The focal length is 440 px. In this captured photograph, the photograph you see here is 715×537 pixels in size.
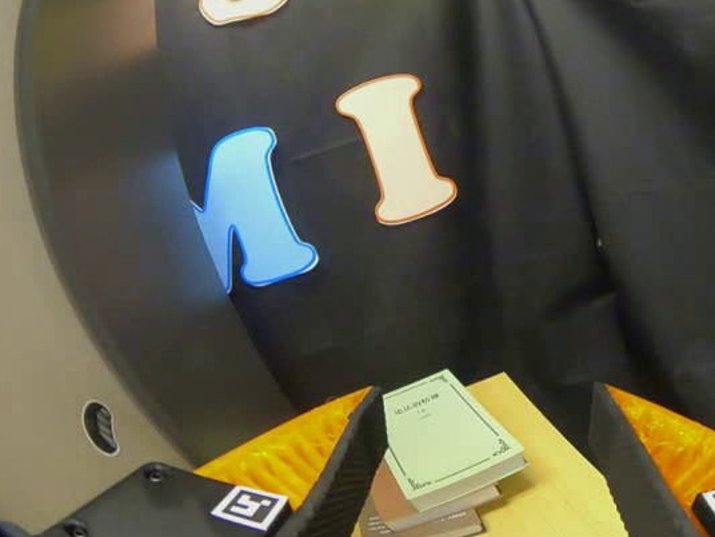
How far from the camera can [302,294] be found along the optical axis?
0.82 metres

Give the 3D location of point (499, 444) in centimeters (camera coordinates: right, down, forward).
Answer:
(16.5, 26.4, 49.3)

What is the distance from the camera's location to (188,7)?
670 mm

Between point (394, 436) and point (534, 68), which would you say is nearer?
point (394, 436)

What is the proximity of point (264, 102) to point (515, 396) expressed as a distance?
76.9 centimetres

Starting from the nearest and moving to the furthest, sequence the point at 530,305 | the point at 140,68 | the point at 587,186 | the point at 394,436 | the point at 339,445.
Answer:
1. the point at 339,445
2. the point at 140,68
3. the point at 394,436
4. the point at 587,186
5. the point at 530,305

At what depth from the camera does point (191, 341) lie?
45.8 cm

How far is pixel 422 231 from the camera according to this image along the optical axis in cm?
82.6

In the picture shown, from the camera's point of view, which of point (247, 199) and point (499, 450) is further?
point (247, 199)

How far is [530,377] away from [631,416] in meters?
0.86

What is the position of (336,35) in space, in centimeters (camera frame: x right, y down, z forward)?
(-7.2, -51.5, 74.3)

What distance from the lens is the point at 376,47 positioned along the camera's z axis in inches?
29.69

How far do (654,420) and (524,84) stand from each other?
811 mm

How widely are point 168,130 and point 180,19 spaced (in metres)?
0.36

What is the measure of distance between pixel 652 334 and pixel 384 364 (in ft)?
1.74

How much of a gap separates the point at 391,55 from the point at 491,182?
1.179 feet

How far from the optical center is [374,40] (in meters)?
0.75

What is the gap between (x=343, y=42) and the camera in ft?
2.45

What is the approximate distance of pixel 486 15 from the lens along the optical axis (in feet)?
2.32

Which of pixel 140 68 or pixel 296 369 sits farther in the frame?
pixel 296 369

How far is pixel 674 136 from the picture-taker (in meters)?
0.49

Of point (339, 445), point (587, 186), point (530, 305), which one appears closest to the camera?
point (339, 445)

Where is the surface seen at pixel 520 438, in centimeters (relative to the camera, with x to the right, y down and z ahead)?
(24.1, 32.1, 60.8)
